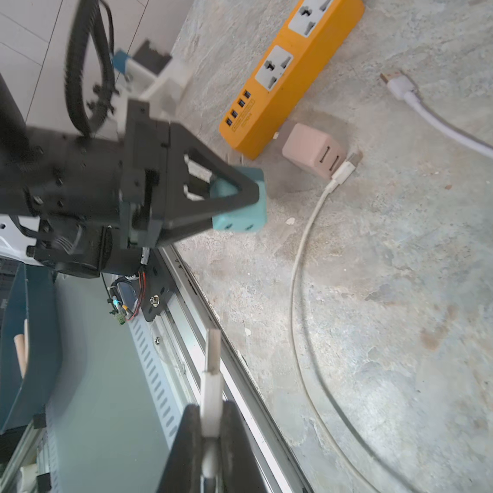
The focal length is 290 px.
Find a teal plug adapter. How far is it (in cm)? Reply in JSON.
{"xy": [239, 211], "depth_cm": 23.1}
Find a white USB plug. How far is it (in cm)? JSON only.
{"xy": [212, 379], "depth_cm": 9.5}
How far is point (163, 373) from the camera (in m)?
0.38
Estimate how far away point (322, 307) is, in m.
0.24
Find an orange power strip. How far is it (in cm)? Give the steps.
Pixel: (295, 63)
Edges: (267, 48), (315, 79)
Size in pixels = sqrt((315 - 267)^2 + (79 - 48)^2) = 57 px
True size: about 5.7 cm
Depth = focal length * true size / size in pixels = 290 * 5.7 / 57 = 29.0 cm
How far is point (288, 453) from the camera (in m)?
0.24
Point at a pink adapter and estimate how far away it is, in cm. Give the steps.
Pixel: (312, 149)
Edges: (288, 136), (340, 165)
Size in pixels = sqrt((340 - 288)^2 + (165 - 136)^2) = 60 px
True size: about 5.0 cm
Depth = focal length * true size / size in pixels = 290 * 5.0 / 60 = 24.2 cm
